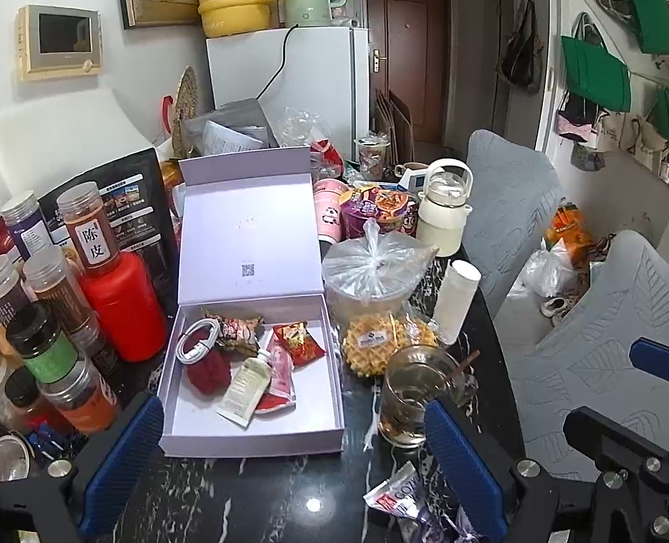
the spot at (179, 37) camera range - 0.821 m
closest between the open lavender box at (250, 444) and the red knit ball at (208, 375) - The open lavender box
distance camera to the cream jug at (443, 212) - 0.618 m
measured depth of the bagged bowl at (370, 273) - 0.482 m
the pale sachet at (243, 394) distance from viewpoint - 0.405 m
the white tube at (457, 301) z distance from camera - 0.460 m
